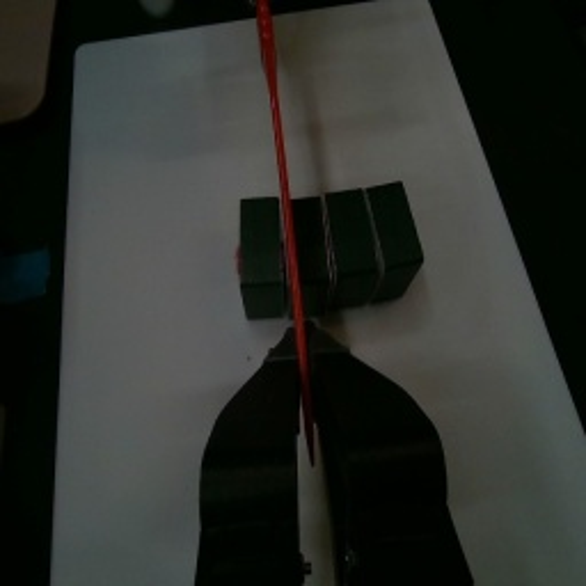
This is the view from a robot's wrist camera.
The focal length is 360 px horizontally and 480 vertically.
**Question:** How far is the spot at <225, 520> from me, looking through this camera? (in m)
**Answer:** Around 0.071 m

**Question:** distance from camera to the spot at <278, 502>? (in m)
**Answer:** Around 0.071 m

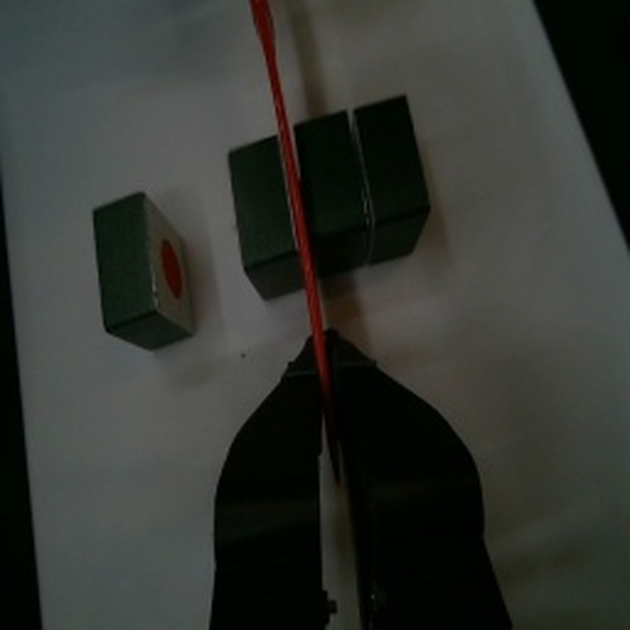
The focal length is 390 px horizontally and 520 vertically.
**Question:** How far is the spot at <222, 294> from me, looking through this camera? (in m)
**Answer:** Around 0.159 m

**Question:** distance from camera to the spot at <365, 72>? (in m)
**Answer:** Around 0.164 m

